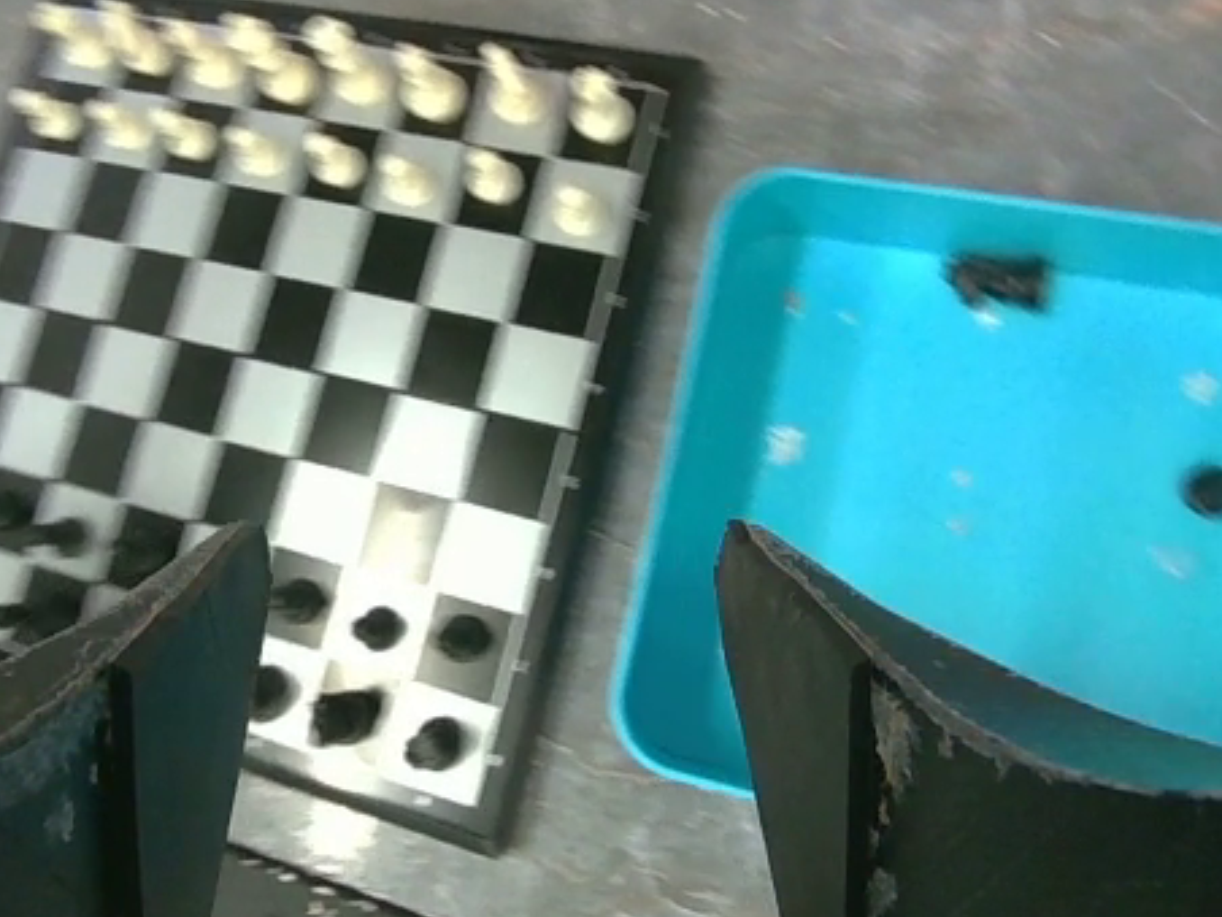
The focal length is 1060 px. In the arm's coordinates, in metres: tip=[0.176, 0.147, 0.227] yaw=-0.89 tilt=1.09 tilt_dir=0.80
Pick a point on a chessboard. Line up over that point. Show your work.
Chessboard: pixel (306, 271)
Where the gripper would land: (624, 592)
Error right in the image: about -0.117 m
Error up in the image: about 0.122 m
Image right, in the arm's axes = (cos(yaw), sin(yaw)) = (cos(-0.89), sin(-0.89)) = (0.629, -0.777)
Image up, in the arm's axes = (-sin(yaw), cos(yaw)) = (0.777, 0.629)
Move = error right * image right + error up * image up = -0.117 * (0.629, -0.777) + 0.122 * (0.777, 0.629) = (0.021, 0.168) m
Target = tip + move = (0.176, 0.147) + (0.021, 0.168) = (0.197, 0.315) m
Length of the move = sqrt(0.021^2 + 0.168^2) = 0.169 m
Lined up to begin with (within 0.02 m)? 0.169 >= 0.02, so no
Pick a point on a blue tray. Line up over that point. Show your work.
Blue tray: pixel (985, 463)
Where the gripper would land: (624, 592)
Error right in the image: about 0.113 m
Error up in the image: about 0.041 m
Image right, in the arm's axes = (cos(yaw), sin(yaw)) = (cos(-0.89), sin(-0.89)) = (0.629, -0.777)
Image up, in the arm's axes = (-sin(yaw), cos(yaw)) = (0.777, 0.629)
Move = error right * image right + error up * image up = 0.113 * (0.629, -0.777) + 0.041 * (0.777, 0.629) = (0.103, -0.062) m
Target = tip + move = (0.176, 0.147) + (0.103, -0.062) = (0.279, 0.085) m
Length of the move = sqrt(0.103^2 + (-0.062)^2) = 0.120 m
Lined up to begin with (within 0.02 m)? 0.120 >= 0.02, so no
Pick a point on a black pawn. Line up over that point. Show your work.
Black pawn: pixel (439, 745)
Where the gripper would land: (624, 592)
Error right in the image: about -0.066 m
Error up in the image: about -0.046 m
Image right, in the arm's axes = (cos(yaw), sin(yaw)) = (cos(-0.89), sin(-0.89)) = (0.629, -0.777)
Image up, in the arm's axes = (-sin(yaw), cos(yaw)) = (0.777, 0.629)
Move = error right * image right + error up * image up = -0.066 * (0.629, -0.777) + (-0.046) * (0.777, 0.629) = (-0.077, 0.022) m
Target = tip + move = (0.176, 0.147) + (-0.077, 0.022) = (0.099, 0.169) m
Length of the move = sqrt((-0.077)^2 + 0.022^2) = 0.080 m
Lined up to begin with (within 0.02 m)? 0.080 >= 0.02, so no
